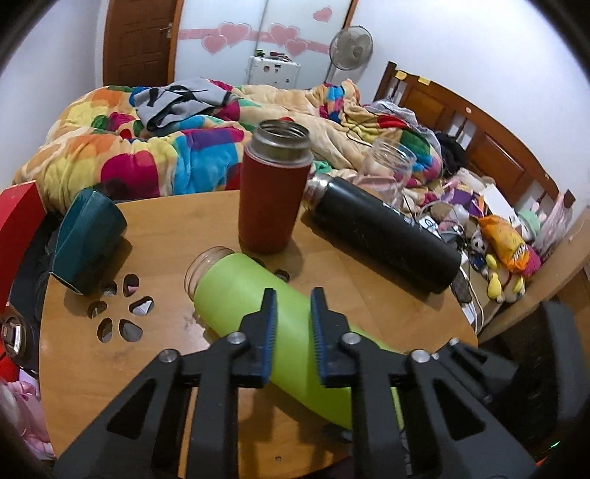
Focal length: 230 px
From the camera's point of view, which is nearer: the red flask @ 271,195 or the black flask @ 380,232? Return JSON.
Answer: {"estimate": "red flask"}
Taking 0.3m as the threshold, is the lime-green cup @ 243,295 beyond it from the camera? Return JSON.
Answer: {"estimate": false}
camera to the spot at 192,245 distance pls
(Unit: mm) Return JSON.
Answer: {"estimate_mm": 230}
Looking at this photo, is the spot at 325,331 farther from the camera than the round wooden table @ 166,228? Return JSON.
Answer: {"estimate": false}
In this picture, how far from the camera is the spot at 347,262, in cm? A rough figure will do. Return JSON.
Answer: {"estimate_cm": 26}
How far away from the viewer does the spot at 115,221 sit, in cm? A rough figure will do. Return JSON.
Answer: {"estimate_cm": 17}
